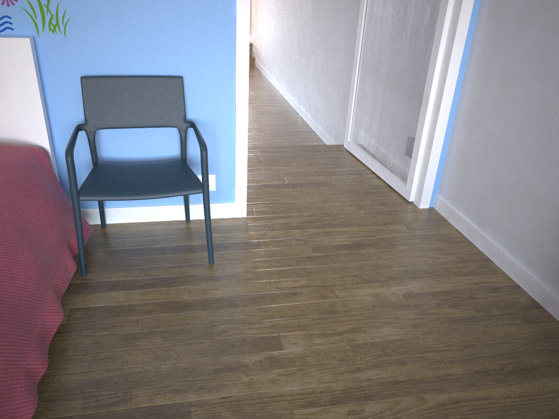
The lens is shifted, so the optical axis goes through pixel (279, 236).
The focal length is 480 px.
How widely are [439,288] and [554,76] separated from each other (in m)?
0.87

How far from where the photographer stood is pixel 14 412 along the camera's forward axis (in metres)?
1.12

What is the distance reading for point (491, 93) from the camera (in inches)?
81.7

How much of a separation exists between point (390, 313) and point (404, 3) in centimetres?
168

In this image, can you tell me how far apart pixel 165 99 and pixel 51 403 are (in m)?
1.22

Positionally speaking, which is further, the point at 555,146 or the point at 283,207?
the point at 283,207

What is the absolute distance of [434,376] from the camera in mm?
1482

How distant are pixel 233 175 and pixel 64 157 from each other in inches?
28.9

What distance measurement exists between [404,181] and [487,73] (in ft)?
2.40

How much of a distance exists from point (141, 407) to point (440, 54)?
6.45 ft

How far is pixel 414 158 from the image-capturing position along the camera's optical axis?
2.52 m

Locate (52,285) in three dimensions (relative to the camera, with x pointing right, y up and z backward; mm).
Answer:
(-730, -159, -1552)

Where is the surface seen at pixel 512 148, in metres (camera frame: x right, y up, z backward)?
(0.95, 0.36, -1.96)

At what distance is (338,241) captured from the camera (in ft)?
7.21

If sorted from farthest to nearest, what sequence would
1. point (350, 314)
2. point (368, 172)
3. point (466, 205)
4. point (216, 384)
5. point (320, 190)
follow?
point (368, 172)
point (320, 190)
point (466, 205)
point (350, 314)
point (216, 384)

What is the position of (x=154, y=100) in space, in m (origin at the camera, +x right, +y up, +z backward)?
(-0.51, 0.55, -1.97)

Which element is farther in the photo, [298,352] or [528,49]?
[528,49]

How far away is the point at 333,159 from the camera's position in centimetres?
317

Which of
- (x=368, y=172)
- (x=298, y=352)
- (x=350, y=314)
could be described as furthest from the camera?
(x=368, y=172)

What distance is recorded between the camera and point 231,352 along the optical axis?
1.53 meters

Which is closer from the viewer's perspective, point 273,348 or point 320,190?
point 273,348

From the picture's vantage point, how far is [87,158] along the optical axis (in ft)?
6.86

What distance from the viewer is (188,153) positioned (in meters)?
2.17
